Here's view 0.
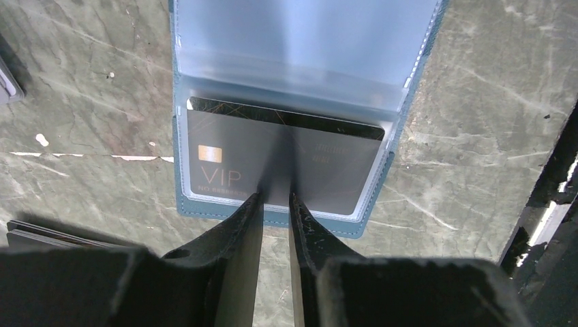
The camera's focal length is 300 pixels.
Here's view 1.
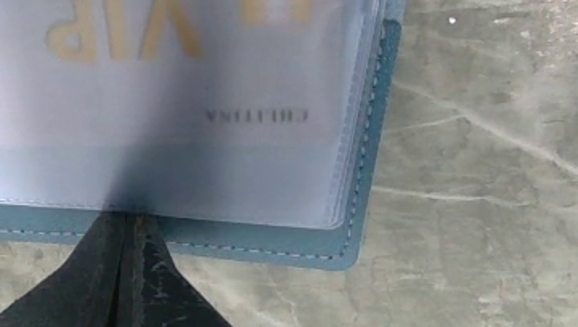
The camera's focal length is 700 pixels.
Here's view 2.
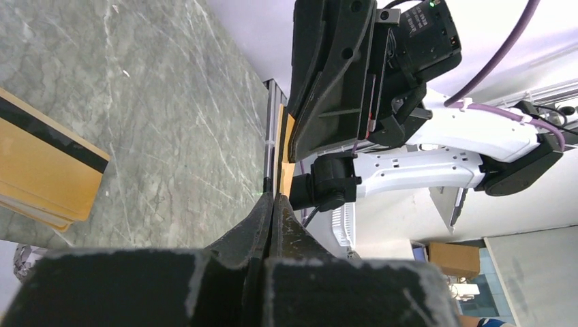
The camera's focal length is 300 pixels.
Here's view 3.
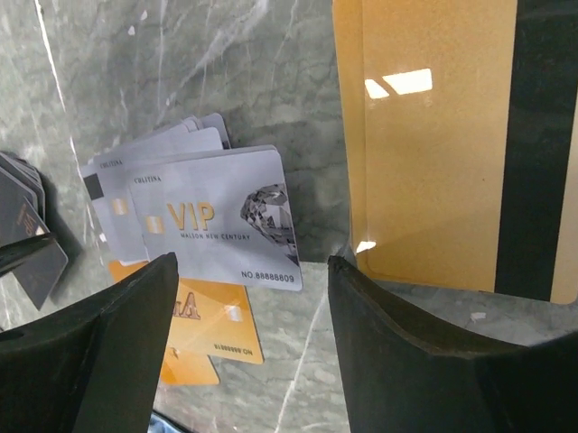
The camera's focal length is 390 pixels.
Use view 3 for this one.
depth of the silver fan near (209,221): 161mm
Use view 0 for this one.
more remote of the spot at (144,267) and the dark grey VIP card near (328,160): The dark grey VIP card near (328,160)
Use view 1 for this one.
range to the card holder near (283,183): 136mm
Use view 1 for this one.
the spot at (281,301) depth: 165mm
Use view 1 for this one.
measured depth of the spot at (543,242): 154mm
